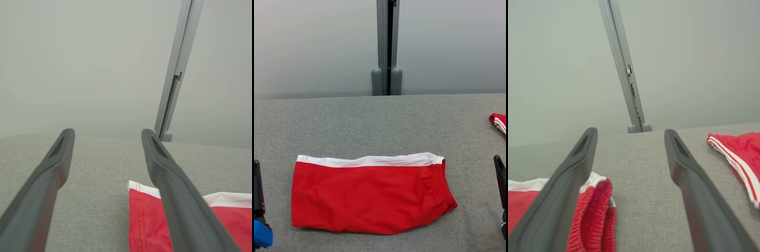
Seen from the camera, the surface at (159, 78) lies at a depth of 28.0in.
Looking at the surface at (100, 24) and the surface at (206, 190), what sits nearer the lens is the surface at (206, 190).
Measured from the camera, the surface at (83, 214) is 10.4in away.
